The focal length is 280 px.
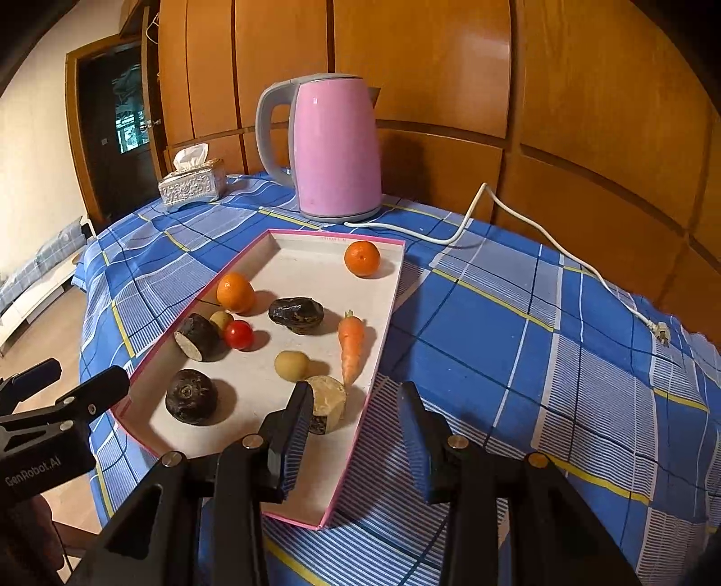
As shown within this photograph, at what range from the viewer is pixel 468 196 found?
0.453 meters

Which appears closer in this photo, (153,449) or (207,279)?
(153,449)

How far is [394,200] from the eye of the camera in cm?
49.5

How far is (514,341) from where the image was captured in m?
0.248

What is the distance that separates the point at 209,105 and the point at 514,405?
116.3cm

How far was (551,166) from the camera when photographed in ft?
1.072

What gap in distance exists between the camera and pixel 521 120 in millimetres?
310

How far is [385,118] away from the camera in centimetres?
44.8

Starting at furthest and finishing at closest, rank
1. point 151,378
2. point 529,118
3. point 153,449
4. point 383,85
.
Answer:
point 383,85
point 529,118
point 151,378
point 153,449

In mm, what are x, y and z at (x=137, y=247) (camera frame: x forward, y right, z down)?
(436, -455, -141)

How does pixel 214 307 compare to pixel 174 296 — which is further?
pixel 174 296

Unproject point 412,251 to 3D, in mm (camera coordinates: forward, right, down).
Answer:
(354, 77, -83)

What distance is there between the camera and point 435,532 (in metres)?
0.126

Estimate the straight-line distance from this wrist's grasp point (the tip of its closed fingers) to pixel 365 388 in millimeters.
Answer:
77

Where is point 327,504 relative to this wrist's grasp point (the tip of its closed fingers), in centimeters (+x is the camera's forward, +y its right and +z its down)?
(1.1, -1.8, 7.9)

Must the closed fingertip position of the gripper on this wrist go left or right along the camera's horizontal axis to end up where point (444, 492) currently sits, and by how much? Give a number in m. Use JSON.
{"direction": "right", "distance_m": 0.024}

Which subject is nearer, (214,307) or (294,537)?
(294,537)

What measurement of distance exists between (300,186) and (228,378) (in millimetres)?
328

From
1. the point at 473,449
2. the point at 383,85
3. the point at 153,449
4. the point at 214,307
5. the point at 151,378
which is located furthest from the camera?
the point at 383,85

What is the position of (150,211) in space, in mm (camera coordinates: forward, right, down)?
(630, -621, -313)

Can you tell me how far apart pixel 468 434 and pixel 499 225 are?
418 millimetres

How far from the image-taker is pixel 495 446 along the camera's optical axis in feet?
0.557

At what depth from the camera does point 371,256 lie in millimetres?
291

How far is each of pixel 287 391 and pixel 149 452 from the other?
4.61 inches

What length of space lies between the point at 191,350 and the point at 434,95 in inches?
21.10

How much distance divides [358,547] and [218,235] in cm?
48.2

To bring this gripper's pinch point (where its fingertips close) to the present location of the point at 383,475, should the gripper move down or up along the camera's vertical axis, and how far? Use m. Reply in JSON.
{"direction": "down", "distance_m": 0.068}
